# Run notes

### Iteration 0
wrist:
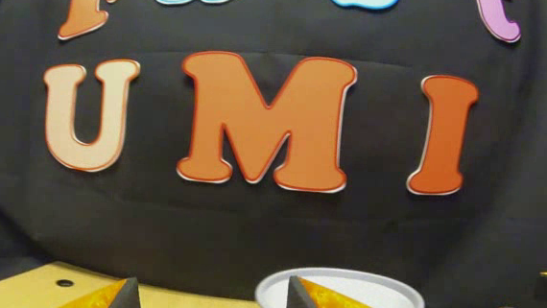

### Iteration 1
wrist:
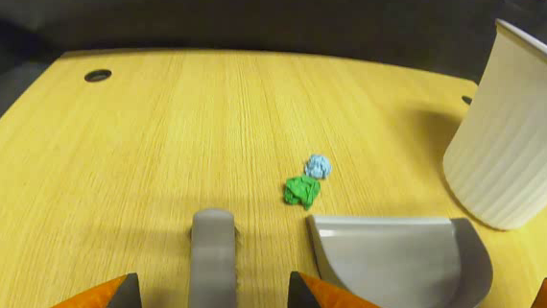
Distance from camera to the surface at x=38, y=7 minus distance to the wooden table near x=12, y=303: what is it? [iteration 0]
I'd say 18.5 centimeters.


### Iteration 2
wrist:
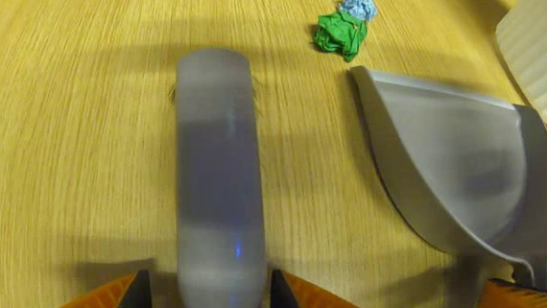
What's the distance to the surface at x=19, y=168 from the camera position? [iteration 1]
I'd estimate 22.5 centimeters.

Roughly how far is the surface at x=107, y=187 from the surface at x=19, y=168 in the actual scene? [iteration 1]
Straight line: 10.5 centimeters.

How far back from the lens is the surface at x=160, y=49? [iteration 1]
I'd estimate 48.8 centimeters.

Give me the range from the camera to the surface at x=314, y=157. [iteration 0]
The depth is 62.4 centimeters.

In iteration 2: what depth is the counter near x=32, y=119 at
Approximately 11.9 centimeters.

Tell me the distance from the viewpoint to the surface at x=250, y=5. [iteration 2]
Looks like 17.8 centimeters.

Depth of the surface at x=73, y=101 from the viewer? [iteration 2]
Depth: 12.8 centimeters.

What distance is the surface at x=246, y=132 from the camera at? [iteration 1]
Roughly 33.8 centimeters from the viewpoint.

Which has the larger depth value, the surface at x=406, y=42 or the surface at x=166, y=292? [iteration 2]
The surface at x=406, y=42 is further.

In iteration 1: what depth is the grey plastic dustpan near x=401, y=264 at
Maybe 23.0 centimeters.

